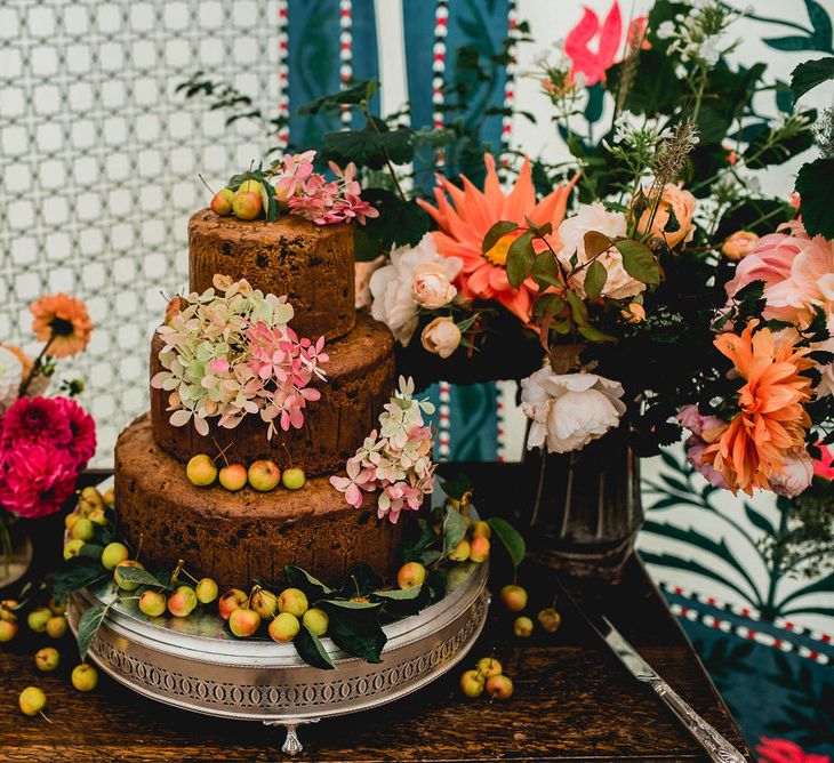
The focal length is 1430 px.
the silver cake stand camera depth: 1.20 metres
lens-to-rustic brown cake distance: 1.26 metres
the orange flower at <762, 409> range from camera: 1.17 metres
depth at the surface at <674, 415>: 1.27 metres
